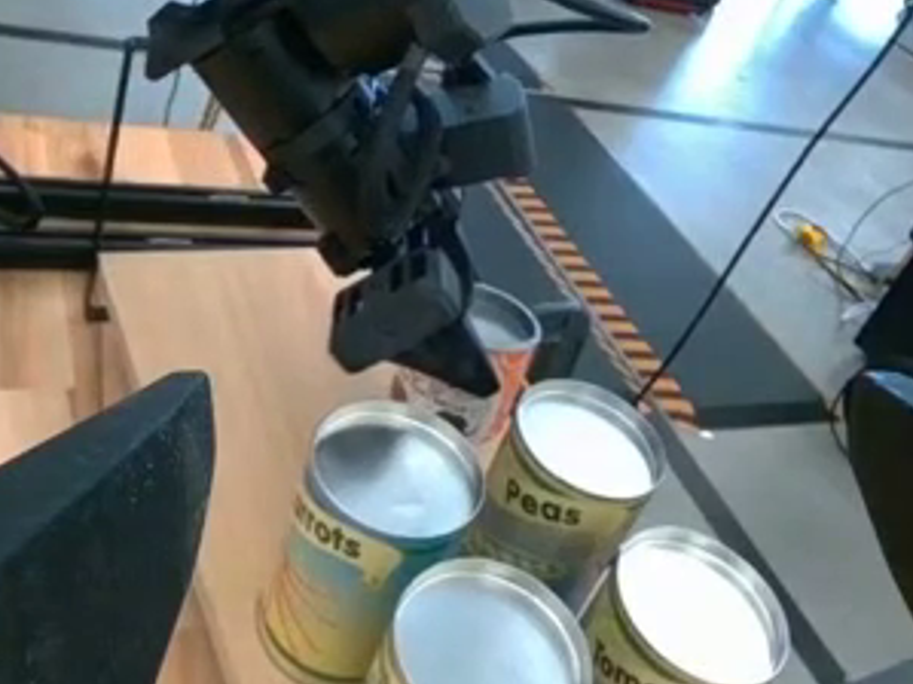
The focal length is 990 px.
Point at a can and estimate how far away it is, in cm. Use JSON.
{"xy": [389, 490], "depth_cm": 36.4}
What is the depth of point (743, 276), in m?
2.770
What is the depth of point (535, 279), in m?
2.262
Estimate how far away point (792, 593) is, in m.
1.816
